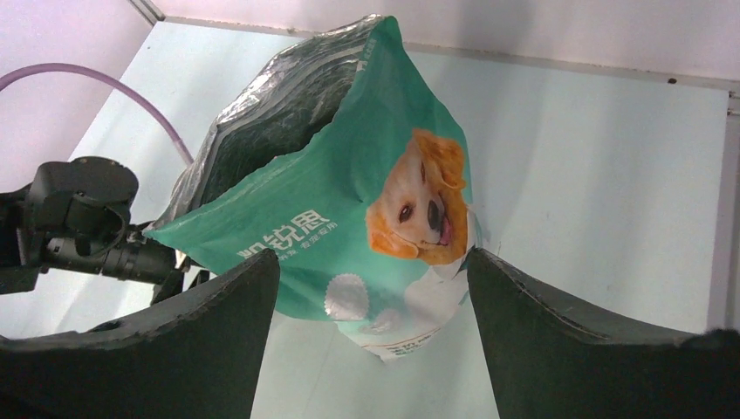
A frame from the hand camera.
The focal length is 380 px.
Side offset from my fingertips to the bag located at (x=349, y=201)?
left: 1.4 cm

